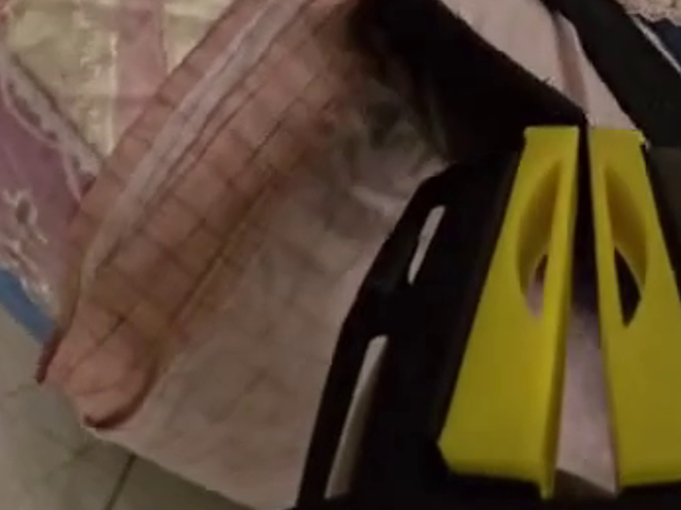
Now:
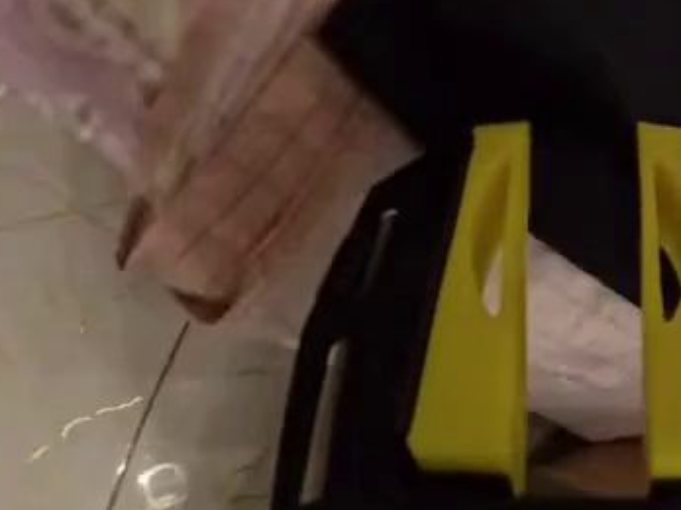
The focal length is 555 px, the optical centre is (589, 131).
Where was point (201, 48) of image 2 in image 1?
[131, 147]
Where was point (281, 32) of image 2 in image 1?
[200, 134]
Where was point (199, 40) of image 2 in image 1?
[130, 141]
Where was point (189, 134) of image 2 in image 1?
[123, 208]
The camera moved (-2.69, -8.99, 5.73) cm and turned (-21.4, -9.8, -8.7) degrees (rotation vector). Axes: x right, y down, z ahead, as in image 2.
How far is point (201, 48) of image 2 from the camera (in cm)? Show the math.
Match in image 1: (131, 147)
Lens distortion: too large to triangulate
Depth: about 20.8 cm
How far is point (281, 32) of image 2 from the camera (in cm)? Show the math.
Match in image 1: (200, 134)
Lens distortion: too large to triangulate
Depth: about 22.7 cm
